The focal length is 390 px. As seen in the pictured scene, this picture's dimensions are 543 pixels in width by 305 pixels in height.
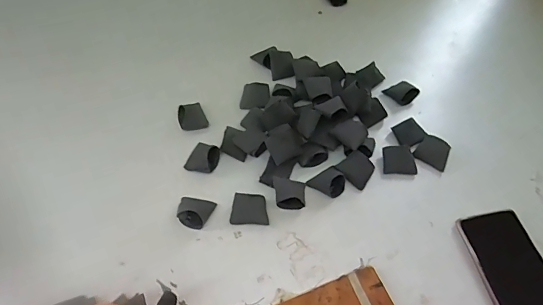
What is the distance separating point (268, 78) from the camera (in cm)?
57.6

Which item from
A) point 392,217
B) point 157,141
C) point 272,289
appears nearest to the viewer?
point 272,289

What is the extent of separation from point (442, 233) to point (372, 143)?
0.137m

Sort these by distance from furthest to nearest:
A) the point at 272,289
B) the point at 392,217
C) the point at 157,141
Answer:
the point at 157,141
the point at 392,217
the point at 272,289

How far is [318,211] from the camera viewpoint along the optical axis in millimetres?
463

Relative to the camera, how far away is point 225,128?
0.512 metres

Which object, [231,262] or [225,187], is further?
[225,187]

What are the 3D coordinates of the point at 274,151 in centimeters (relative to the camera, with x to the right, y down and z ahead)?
(0.4, -0.1, 47.5)

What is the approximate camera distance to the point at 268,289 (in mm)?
409

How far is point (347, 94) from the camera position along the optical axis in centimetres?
52.2

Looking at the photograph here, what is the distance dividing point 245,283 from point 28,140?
34.7cm

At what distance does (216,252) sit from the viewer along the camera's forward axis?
0.432 meters

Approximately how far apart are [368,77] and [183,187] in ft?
0.996

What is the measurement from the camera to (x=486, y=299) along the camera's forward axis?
410mm

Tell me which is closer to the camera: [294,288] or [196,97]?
[294,288]

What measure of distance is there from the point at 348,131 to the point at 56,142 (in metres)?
0.385

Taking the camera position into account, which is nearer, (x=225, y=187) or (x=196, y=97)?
(x=225, y=187)

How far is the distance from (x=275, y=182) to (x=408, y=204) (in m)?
0.165

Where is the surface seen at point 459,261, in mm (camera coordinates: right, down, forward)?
(208, 120, 432)

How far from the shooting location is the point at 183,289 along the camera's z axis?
16.09 inches

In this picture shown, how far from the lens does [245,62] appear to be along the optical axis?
1.987ft

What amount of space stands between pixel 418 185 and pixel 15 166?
50.4 cm

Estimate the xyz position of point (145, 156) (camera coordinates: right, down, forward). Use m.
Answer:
(-0.163, 0.005, 0.504)
